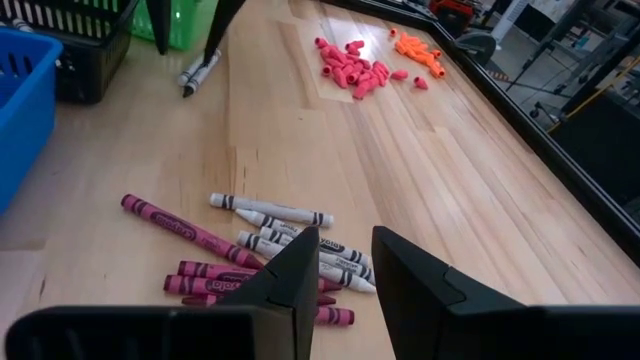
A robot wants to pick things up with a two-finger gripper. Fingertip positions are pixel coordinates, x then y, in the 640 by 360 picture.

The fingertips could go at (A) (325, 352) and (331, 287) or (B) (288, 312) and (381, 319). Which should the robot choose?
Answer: B

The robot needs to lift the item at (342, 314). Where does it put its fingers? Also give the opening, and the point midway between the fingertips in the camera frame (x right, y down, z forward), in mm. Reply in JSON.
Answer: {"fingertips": [[298, 304], [375, 331]], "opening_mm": 46, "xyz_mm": [11, 76, 181]}

